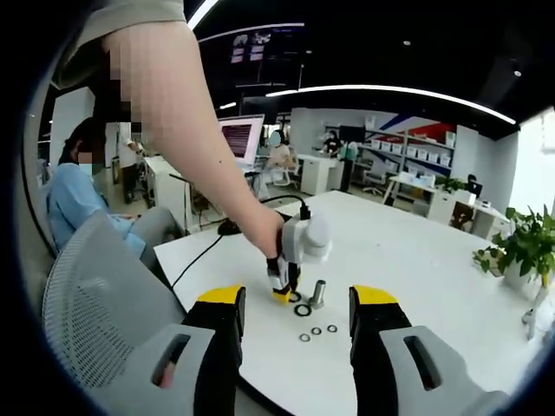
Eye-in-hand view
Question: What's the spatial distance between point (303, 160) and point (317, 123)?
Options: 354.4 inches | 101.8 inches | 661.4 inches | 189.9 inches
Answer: 101.8 inches

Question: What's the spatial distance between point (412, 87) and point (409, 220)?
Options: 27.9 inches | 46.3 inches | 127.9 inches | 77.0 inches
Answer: 127.9 inches

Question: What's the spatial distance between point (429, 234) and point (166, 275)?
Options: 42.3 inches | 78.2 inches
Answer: 42.3 inches

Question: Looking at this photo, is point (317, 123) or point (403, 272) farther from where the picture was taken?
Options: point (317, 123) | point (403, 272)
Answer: point (317, 123)

